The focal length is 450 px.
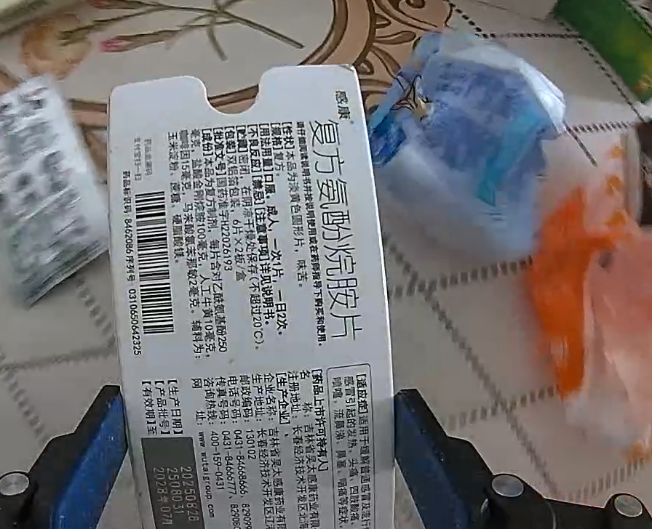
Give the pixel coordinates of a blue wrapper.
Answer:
(466, 147)

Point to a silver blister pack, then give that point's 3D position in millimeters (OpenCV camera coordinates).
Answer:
(37, 191), at (-118, -32, 159)

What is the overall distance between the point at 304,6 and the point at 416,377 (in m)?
0.163

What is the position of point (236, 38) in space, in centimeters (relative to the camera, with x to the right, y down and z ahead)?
(-3.6, -9.8, 17.7)

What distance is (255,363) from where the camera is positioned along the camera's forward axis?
11.7 centimetres

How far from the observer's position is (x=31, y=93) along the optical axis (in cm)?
16.6

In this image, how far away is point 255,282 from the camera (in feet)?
0.391

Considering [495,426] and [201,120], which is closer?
[201,120]

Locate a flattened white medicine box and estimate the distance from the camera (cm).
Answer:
(248, 256), 11.9 cm

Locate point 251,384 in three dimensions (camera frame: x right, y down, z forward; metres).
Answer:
(-0.019, 0.032, 0.117)

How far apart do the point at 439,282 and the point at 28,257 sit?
16.2cm

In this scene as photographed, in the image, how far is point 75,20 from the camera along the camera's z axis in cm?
17.5

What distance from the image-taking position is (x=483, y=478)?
85 millimetres

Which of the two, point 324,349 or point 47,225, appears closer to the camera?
point 324,349

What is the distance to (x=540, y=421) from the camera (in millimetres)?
161

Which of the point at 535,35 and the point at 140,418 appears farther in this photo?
the point at 535,35

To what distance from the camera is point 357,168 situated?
0.125 metres

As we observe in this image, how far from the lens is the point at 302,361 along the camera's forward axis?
0.119 metres

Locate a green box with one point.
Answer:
(634, 2)

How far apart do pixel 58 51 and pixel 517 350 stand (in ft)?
0.794

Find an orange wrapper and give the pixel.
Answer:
(626, 307)

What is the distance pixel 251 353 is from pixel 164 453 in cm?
3.8
